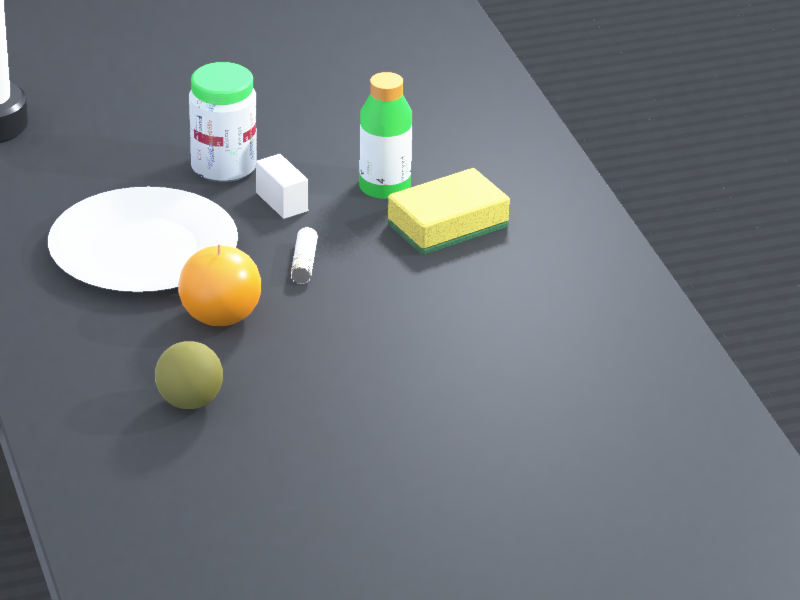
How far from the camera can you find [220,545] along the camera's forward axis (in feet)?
7.064

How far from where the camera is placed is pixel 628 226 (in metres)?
2.538

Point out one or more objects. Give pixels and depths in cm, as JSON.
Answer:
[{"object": "sponge", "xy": [448, 211], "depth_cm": 249.3}, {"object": "block", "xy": [282, 186], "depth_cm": 251.8}]

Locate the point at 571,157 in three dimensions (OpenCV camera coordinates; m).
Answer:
(0.165, -0.137, 2.635)

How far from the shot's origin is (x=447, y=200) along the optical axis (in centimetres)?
250.9

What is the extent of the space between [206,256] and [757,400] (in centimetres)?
48.7

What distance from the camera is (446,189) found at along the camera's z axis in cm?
252.4

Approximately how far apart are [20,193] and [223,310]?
30.8 cm

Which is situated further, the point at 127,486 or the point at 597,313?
the point at 597,313

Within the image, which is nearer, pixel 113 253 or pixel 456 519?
pixel 456 519

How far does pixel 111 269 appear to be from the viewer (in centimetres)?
245.8

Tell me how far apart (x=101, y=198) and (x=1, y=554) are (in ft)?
3.335

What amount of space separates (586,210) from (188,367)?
0.479 metres

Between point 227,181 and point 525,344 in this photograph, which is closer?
point 525,344

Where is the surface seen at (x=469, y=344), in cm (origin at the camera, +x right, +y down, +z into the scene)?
(6.0, 3.9, 238.0)

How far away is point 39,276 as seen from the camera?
245.4cm

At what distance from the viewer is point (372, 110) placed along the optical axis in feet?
8.289

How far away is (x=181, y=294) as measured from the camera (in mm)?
2376
